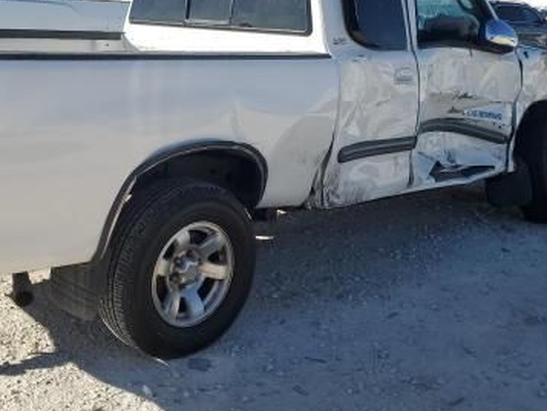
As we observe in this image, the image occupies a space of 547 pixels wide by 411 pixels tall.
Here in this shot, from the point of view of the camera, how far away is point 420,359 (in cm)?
404

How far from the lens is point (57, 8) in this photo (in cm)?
788

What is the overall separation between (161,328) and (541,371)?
5.90 feet

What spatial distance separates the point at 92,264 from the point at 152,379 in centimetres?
60

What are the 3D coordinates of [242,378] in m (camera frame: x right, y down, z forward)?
(-0.14, 0.77, 3.71)

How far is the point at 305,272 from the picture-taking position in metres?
5.05

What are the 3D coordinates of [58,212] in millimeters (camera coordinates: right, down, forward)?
(-842, 29, 3148)

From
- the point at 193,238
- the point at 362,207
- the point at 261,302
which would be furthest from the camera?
the point at 362,207

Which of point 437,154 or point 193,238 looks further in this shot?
point 437,154

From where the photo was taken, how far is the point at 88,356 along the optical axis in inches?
150

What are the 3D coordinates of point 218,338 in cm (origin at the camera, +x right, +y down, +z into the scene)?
(-27, 63, 395)

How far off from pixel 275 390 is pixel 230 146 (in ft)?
3.60

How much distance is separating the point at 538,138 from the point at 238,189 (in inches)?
115

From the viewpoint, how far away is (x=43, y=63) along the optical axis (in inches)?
116

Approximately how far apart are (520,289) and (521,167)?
1426 mm

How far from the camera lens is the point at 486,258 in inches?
218

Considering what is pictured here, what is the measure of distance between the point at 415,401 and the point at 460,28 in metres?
2.61

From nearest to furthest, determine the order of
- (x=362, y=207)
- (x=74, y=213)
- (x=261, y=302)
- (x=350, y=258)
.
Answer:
(x=74, y=213) → (x=261, y=302) → (x=350, y=258) → (x=362, y=207)

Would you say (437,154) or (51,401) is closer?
(51,401)

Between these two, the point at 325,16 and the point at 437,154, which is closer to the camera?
the point at 325,16

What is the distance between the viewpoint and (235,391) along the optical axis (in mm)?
3594

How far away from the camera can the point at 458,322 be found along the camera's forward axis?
14.7ft

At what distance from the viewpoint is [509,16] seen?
20.0m
